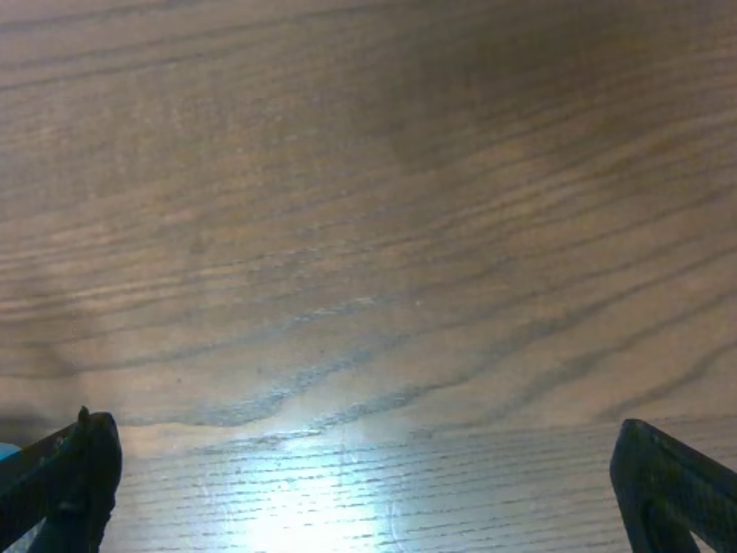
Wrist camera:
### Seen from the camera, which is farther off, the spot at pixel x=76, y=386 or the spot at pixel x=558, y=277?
the spot at pixel x=76, y=386

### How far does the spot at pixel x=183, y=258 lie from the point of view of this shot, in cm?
approximately 23.9 cm

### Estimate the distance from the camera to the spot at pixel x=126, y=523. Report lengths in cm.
approximately 24.8 cm

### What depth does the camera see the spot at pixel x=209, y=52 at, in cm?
approximately 23.4 cm

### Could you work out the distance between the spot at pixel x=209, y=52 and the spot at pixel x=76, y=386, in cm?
approximately 17.8 cm

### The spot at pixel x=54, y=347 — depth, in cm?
approximately 25.2 cm

